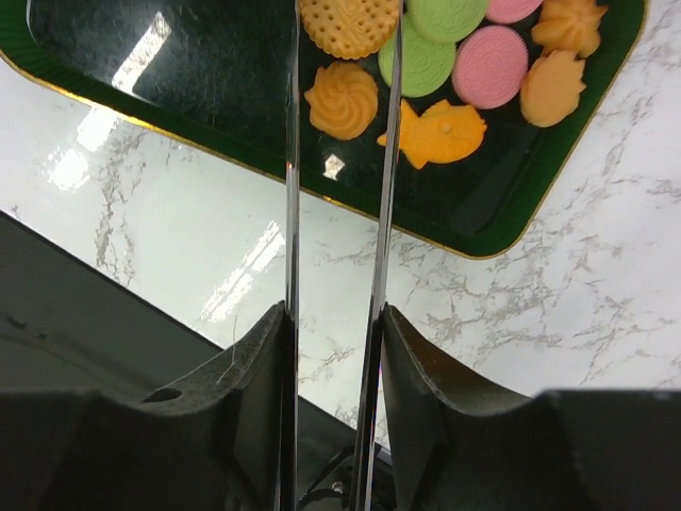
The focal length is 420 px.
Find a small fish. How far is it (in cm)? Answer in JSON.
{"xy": [448, 133], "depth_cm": 24.2}
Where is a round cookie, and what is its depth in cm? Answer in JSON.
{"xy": [441, 20], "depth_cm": 21.7}
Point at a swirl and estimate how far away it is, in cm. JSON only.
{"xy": [342, 98], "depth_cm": 22.8}
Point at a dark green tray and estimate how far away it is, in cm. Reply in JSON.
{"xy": [211, 87], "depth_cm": 23.1}
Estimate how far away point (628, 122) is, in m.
0.28
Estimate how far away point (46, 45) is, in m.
0.21
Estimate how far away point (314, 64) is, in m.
0.23
